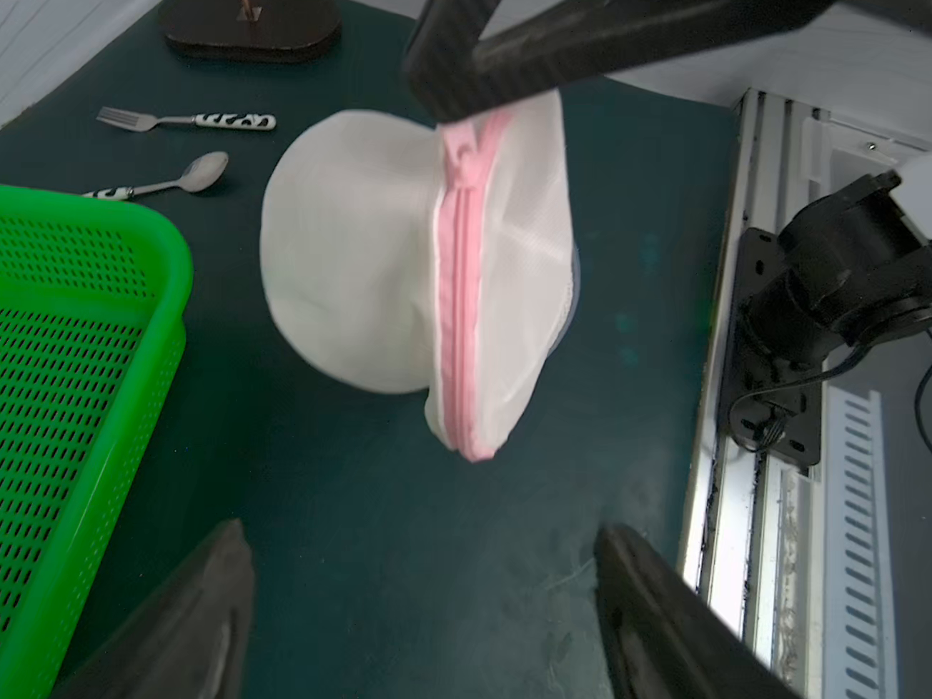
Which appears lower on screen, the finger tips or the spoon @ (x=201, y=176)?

the finger tips

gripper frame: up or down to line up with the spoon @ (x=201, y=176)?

down

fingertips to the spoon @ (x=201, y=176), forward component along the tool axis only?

39.2 centimetres

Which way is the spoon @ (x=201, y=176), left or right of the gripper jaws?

left

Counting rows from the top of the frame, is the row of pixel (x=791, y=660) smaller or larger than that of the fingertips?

larger

